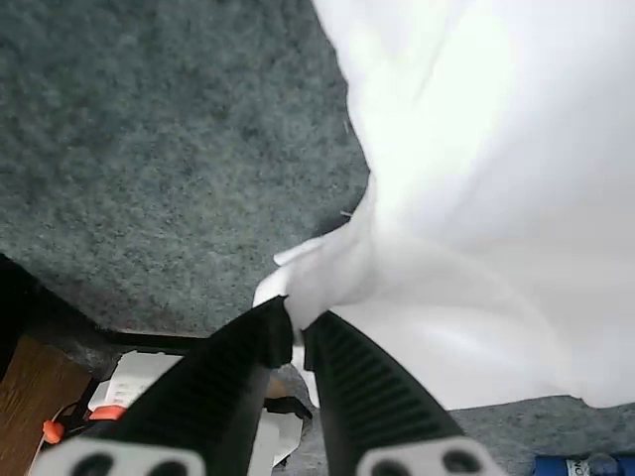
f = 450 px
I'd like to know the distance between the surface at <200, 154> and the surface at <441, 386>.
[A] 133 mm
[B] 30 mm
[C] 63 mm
[A]

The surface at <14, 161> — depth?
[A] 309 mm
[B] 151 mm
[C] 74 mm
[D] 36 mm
[B]

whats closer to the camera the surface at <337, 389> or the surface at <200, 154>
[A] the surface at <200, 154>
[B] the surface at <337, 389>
[B]

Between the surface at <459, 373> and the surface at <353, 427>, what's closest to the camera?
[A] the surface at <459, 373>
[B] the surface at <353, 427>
[B]

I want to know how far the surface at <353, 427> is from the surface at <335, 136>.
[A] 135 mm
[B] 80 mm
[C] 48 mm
[B]

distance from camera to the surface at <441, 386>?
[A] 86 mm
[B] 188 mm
[B]

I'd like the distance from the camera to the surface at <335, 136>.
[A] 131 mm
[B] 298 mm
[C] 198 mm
[A]

